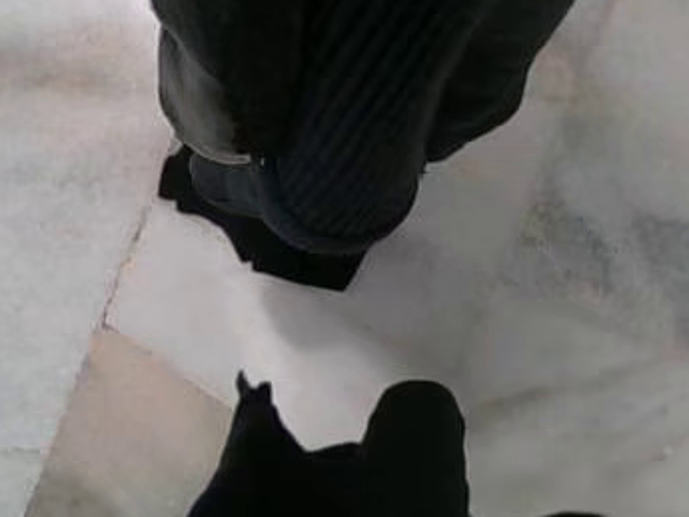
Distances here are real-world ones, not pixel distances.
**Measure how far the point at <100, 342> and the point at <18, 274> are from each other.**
roughly 8.2cm

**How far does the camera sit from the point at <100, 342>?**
roughly 59.8cm

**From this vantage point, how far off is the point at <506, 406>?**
roughly 60.1cm

